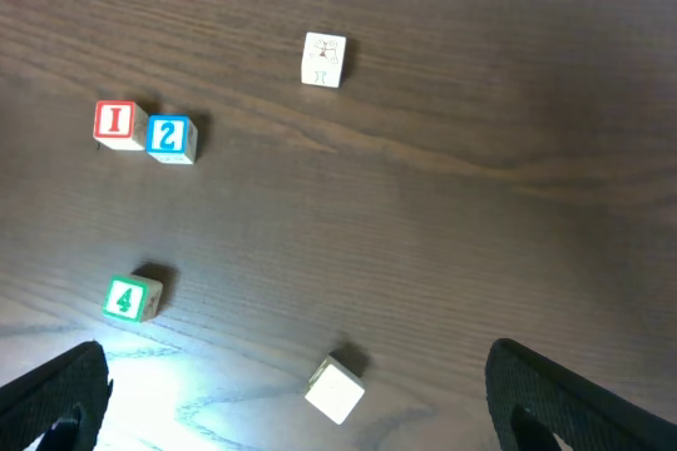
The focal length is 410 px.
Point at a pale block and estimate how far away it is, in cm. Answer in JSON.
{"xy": [324, 50], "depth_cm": 30.6}
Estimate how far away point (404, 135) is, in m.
0.33
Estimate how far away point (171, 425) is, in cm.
30.9
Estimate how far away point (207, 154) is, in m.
0.33
